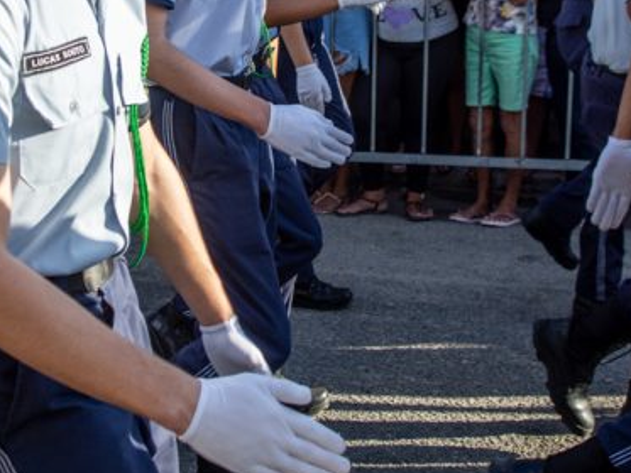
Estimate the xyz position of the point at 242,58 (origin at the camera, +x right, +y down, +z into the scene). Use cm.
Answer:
(-21, -52, 399)

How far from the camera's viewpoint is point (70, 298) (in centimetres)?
213

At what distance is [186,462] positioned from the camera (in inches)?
176

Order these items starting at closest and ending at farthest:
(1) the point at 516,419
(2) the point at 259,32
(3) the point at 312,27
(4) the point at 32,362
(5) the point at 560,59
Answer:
1. (4) the point at 32,362
2. (2) the point at 259,32
3. (1) the point at 516,419
4. (3) the point at 312,27
5. (5) the point at 560,59

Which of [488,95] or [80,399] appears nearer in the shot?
[80,399]

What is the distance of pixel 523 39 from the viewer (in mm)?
7613

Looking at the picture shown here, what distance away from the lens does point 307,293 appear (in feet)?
20.0

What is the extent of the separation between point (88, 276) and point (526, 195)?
612 centimetres

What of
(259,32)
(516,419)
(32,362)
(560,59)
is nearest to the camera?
(32,362)

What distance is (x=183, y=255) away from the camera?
2.63m

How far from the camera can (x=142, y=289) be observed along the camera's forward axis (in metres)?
6.38

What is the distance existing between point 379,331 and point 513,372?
66cm

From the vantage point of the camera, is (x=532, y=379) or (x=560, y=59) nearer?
(x=532, y=379)

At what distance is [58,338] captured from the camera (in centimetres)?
198

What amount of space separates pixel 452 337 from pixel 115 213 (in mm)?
3454

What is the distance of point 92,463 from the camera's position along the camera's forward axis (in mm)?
2175

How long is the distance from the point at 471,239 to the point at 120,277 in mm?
4984

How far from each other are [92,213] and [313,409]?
8.36 ft

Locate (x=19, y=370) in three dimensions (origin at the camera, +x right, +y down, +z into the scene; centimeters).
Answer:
(-47, 21, 219)

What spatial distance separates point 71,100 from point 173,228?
45 centimetres

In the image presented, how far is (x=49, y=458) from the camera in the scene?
2.18 meters

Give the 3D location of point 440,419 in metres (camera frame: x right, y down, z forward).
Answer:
(0.43, 0.63, 4.83)
